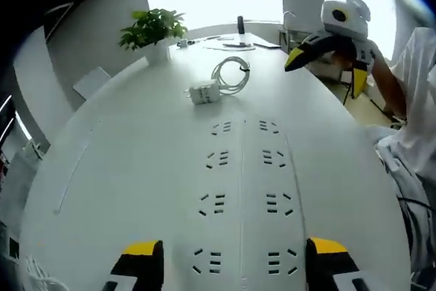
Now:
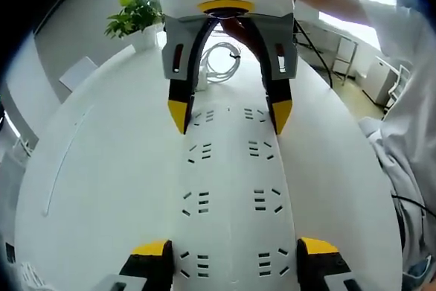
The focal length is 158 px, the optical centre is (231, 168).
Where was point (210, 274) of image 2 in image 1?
[222, 271]
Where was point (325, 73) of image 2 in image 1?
[333, 84]
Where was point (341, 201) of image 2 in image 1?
[349, 204]
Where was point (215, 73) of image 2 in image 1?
[227, 85]
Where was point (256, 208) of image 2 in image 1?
[268, 211]
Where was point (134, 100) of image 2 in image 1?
[149, 110]
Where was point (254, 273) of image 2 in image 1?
[263, 271]
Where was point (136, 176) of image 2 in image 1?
[152, 180]
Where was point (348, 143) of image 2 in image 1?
[355, 149]
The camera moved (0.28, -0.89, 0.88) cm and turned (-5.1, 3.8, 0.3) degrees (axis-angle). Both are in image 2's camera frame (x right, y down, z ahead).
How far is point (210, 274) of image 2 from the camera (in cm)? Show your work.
Match in image 1: (222, 271)
Lens distortion: too large to triangulate
Depth by eye: about 8.3 cm
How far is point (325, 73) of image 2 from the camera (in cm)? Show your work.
Match in image 1: (333, 84)
Lens distortion: too large to triangulate
Depth by eye: about 179.1 cm
